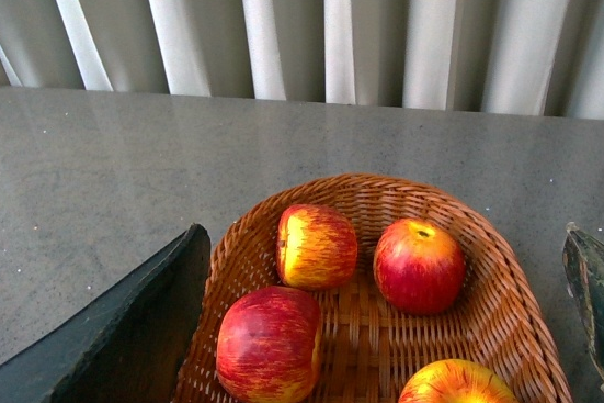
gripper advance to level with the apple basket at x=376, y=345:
13 cm
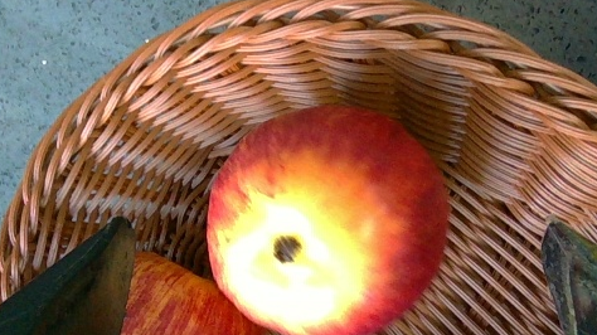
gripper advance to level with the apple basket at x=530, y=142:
5 cm
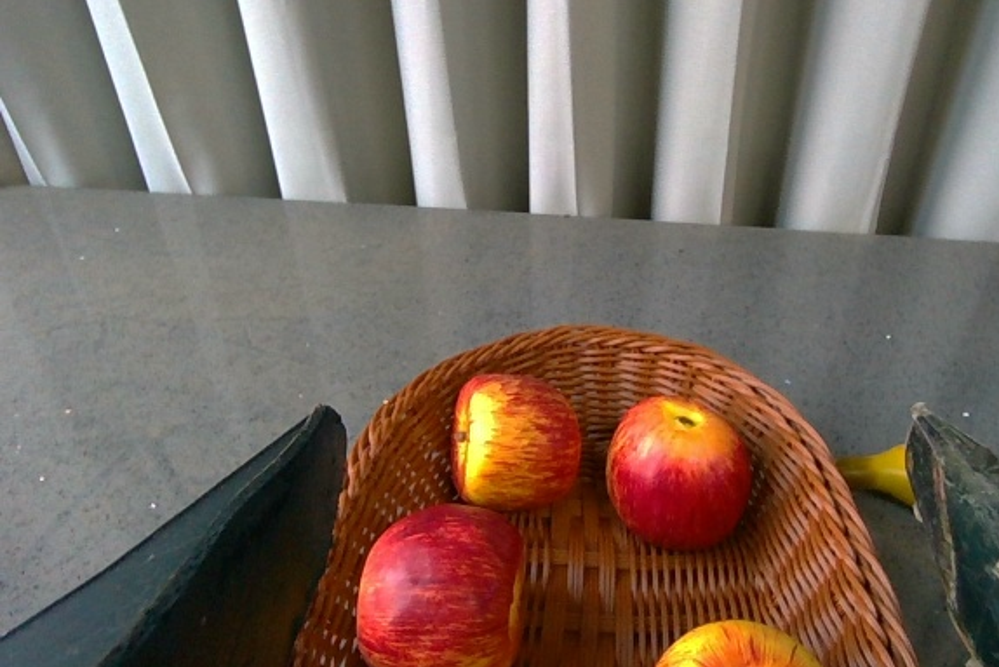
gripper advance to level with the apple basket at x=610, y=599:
13 cm
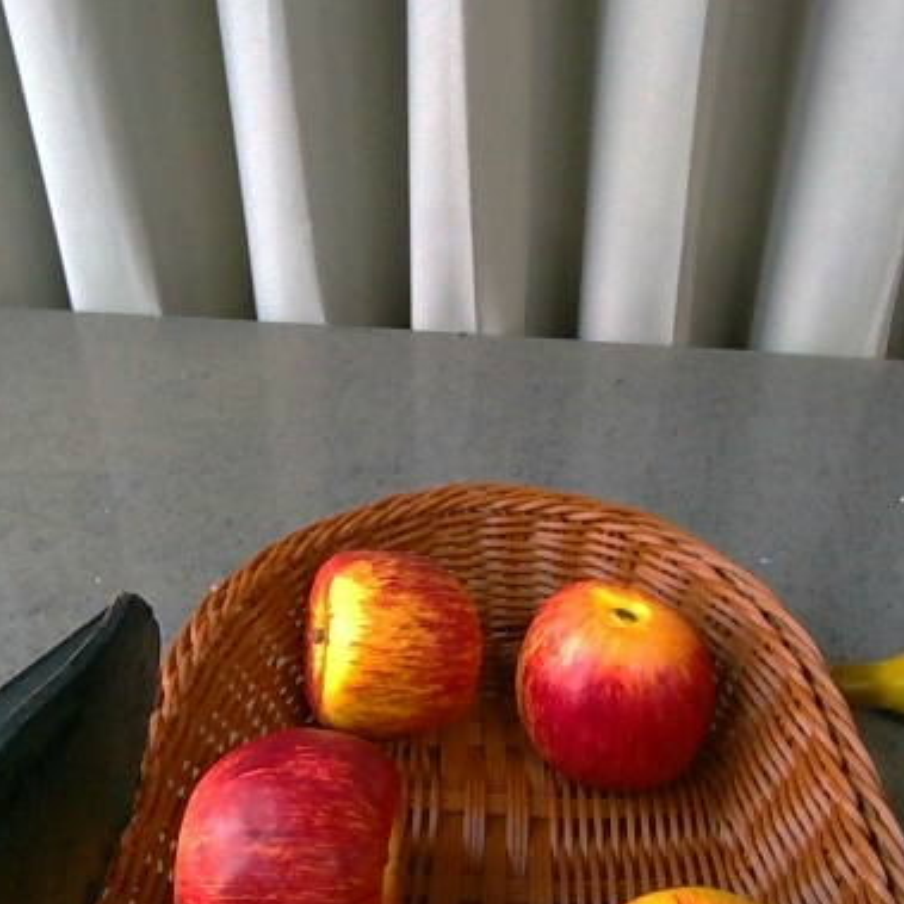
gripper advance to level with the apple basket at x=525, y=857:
13 cm
